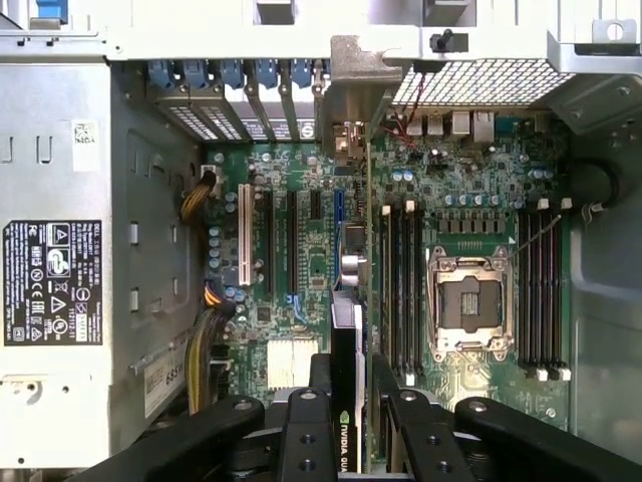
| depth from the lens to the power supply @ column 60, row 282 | 0.202 meters. |
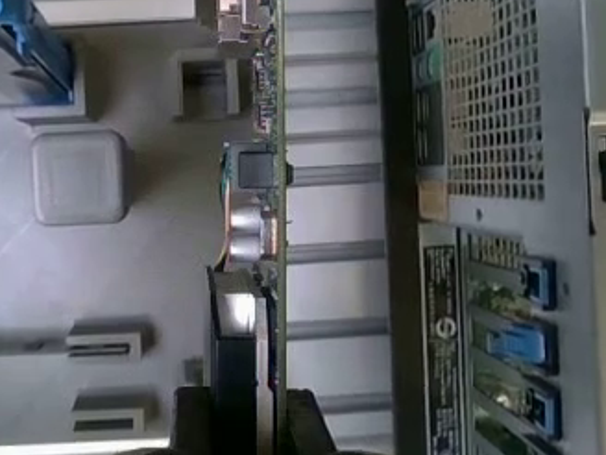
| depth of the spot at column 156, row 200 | 0.359 meters. |
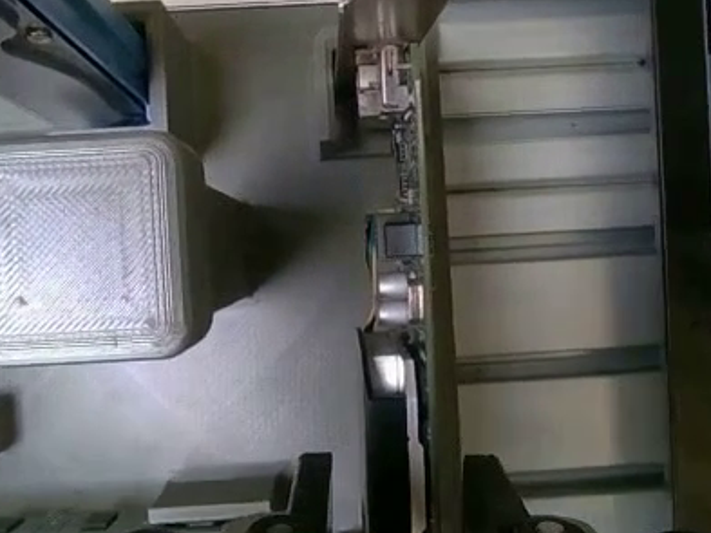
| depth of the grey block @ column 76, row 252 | 0.087 meters. |
